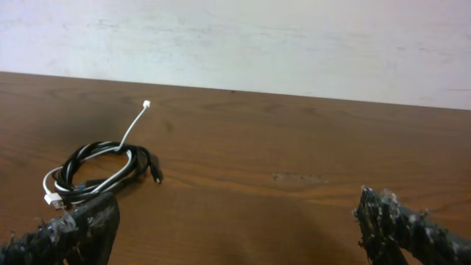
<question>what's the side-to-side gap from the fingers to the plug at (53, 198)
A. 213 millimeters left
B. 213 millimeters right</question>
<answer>A</answer>
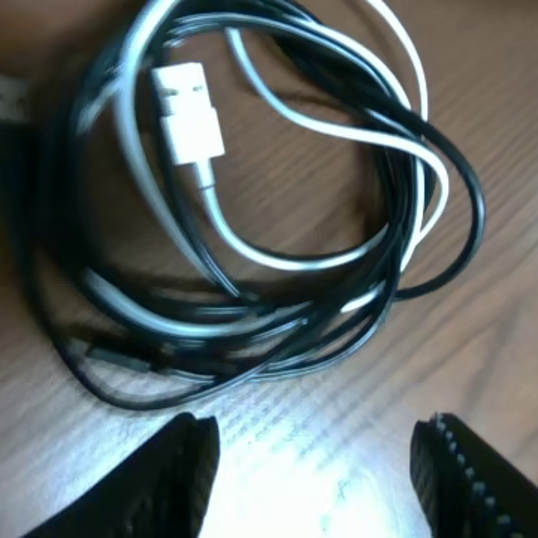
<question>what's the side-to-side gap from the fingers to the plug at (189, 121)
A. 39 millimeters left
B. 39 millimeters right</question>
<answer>A</answer>
